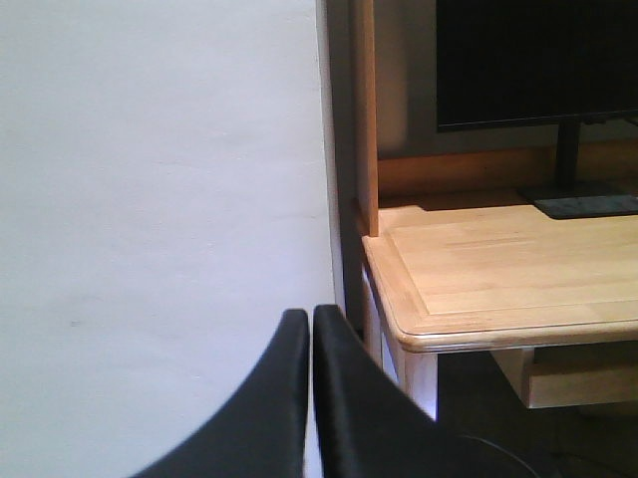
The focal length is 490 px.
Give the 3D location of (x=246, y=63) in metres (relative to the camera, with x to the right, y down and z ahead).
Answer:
(-0.093, -0.229, 0.737)

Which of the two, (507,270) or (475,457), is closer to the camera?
(475,457)

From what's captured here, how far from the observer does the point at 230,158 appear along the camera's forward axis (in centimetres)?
78.6

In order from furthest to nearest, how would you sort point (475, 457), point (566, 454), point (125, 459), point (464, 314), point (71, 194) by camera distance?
point (566, 454) → point (125, 459) → point (71, 194) → point (464, 314) → point (475, 457)

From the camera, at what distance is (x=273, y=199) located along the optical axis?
0.81 meters

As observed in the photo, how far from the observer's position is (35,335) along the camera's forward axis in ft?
2.92

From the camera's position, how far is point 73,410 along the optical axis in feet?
3.10

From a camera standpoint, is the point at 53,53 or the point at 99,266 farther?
the point at 99,266

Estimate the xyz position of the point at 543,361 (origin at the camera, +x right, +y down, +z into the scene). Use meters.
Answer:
(0.269, 0.167, 0.574)

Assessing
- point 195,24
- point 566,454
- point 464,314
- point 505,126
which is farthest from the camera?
point 566,454

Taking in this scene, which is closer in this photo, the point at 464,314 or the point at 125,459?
the point at 464,314

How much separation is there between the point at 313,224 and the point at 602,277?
1.365 ft

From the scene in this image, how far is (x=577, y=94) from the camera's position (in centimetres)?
84.6

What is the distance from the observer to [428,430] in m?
0.07

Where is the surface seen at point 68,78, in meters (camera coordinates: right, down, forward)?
(-0.359, -0.207, 0.740)

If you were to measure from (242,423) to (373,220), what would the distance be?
0.77m

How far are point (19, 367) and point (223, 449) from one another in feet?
3.36

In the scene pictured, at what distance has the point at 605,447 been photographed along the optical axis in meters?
1.20

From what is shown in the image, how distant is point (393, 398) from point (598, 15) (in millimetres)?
917

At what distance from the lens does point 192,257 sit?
843 mm

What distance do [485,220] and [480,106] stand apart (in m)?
0.20

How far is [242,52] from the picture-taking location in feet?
2.40

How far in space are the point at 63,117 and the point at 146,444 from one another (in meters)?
0.64
